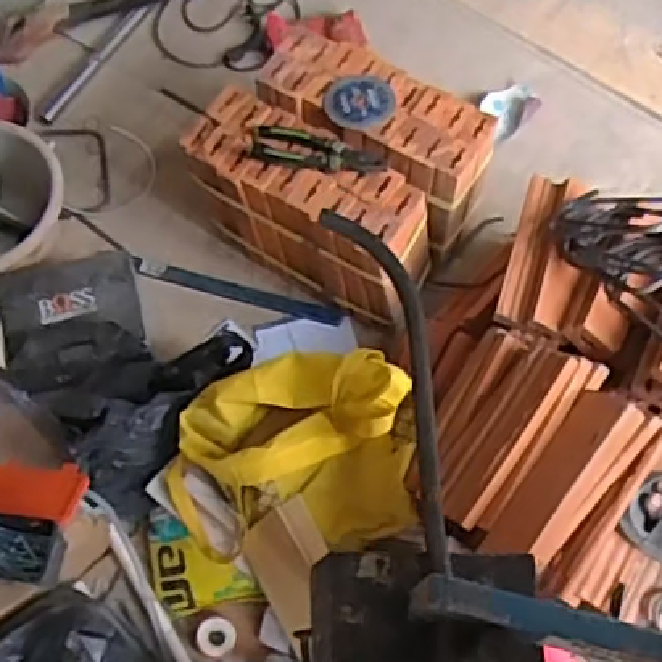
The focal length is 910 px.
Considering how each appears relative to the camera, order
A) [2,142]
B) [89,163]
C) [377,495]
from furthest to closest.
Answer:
[89,163], [2,142], [377,495]

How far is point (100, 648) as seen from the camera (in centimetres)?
104.4

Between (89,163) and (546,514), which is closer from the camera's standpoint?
(546,514)

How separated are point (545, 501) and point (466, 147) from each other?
0.517 m

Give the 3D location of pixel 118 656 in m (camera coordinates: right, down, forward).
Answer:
(-0.251, 0.384, 1.052)

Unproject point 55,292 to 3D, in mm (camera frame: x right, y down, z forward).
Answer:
(-408, -57, 1346)

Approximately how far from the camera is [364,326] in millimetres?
1401

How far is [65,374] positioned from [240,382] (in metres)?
0.271

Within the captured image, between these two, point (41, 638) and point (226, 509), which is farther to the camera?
point (226, 509)

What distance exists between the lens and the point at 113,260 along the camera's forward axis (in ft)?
4.395

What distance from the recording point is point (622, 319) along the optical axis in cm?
112.8

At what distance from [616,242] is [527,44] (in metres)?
0.644

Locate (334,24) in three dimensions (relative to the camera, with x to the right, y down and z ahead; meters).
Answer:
(0.005, -0.521, 1.571)

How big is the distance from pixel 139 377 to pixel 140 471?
13.8 centimetres

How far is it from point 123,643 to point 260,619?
23.1cm

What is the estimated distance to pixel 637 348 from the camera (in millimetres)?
1129

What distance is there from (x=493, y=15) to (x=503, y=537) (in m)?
1.018

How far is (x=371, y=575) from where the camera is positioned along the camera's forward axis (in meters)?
0.325

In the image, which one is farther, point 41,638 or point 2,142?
point 2,142

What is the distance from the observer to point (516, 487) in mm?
1039

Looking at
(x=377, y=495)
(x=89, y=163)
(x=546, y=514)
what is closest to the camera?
(x=546, y=514)

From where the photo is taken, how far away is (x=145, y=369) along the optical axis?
4.301 feet

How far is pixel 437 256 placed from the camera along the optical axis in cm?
139.8
